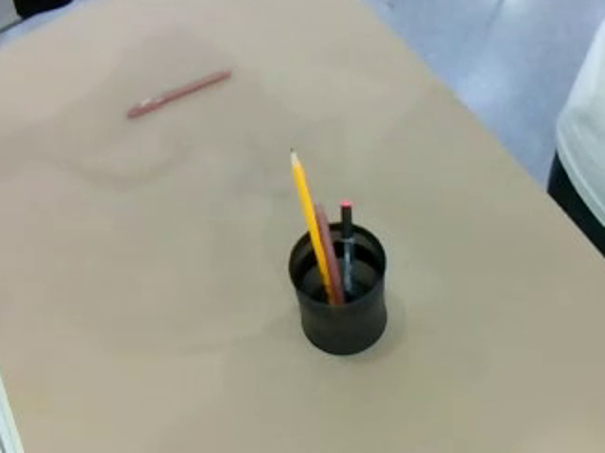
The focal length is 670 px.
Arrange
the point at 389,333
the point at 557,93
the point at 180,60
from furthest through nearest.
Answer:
the point at 557,93
the point at 180,60
the point at 389,333

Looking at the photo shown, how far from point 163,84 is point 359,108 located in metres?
0.263

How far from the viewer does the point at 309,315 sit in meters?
0.576

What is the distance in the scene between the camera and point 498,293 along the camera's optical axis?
631 millimetres

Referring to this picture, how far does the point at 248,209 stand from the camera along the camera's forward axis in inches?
28.48

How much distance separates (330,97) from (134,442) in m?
0.459

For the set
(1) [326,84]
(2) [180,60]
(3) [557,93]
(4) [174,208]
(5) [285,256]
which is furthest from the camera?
(3) [557,93]

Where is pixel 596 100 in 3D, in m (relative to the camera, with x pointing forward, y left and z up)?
(0.721, -0.337, 0.152)

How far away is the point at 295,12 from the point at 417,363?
1.778 feet

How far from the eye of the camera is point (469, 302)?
628mm

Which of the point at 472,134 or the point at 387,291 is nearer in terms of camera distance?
the point at 387,291

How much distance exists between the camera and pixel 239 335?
0.639 metres

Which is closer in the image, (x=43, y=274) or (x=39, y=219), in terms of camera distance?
(x=43, y=274)

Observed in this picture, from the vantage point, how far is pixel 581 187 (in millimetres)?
787

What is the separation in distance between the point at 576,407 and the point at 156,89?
2.069 ft

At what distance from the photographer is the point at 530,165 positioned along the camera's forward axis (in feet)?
6.234

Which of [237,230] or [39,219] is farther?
[39,219]

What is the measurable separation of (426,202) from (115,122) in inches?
15.91

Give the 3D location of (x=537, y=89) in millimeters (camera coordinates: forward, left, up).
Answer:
(2070, -755, 457)

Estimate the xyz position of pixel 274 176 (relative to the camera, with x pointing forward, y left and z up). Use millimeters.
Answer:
(746, 31, 56)

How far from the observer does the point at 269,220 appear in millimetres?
712

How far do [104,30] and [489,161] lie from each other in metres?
0.592

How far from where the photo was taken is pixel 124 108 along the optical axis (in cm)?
84.4
